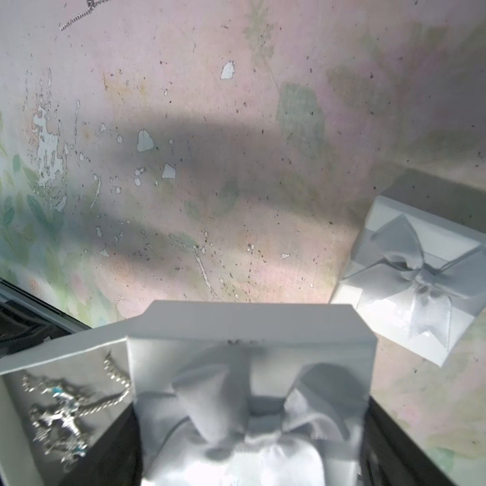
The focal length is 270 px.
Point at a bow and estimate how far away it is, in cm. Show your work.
Position in the image: (209, 402)
Opposite edges: (139, 424), (346, 424)
Span in the image = 346 - 139 = 207 px
Actual span ~ 6.0 cm
Distance = focal length * actual span / span in the image = 270 * 6.0 / 207 = 7.8 cm
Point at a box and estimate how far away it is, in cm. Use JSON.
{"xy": [447, 240], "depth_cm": 14.7}
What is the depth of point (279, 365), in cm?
7.7
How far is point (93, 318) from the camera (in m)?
0.38
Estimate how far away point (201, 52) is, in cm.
21.3
